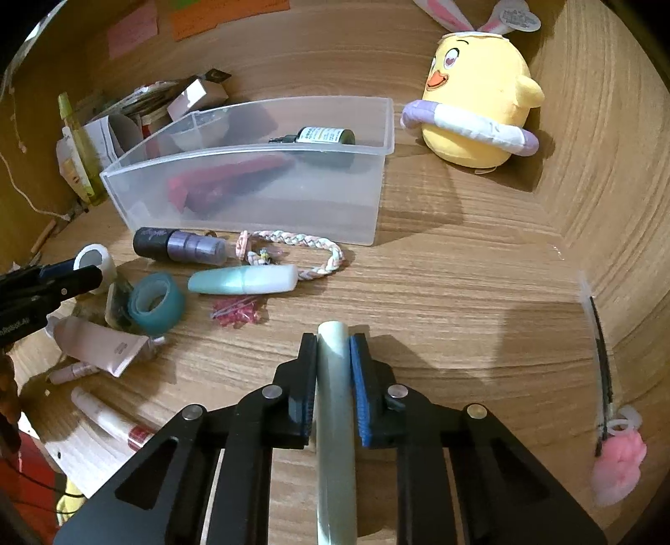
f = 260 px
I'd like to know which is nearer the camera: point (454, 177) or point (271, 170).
point (271, 170)
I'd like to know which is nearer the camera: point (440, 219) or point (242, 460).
point (242, 460)
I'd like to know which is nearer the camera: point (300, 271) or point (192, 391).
point (192, 391)
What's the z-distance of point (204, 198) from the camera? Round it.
7 inches
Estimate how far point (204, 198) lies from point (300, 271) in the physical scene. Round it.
4 inches
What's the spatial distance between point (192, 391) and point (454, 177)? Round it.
12 inches
